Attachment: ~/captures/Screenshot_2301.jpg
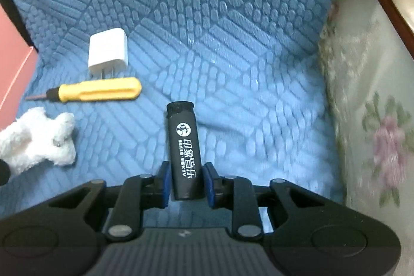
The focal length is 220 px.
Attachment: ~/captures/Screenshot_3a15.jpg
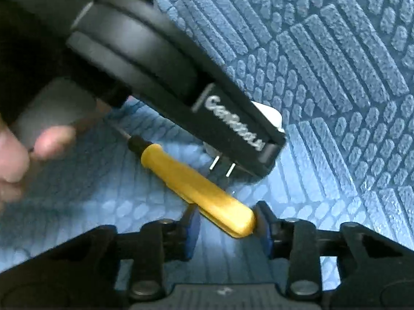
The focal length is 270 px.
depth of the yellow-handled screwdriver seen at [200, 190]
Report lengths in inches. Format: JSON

{"result_in": 6.5}

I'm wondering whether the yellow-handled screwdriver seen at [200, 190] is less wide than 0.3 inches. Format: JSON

{"result": false}

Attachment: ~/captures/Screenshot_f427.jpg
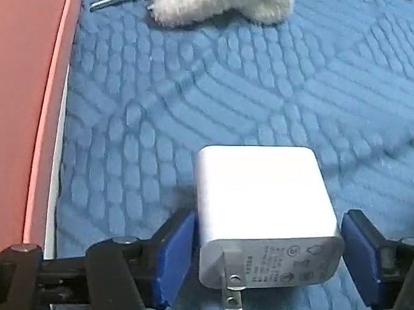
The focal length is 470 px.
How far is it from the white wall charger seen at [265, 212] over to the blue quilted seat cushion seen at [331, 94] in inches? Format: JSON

{"result_in": 5.1}

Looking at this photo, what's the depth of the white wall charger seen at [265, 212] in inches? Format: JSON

{"result_in": 5.7}

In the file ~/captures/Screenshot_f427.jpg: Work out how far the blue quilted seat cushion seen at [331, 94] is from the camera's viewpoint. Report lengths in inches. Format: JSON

{"result_in": 10.3}

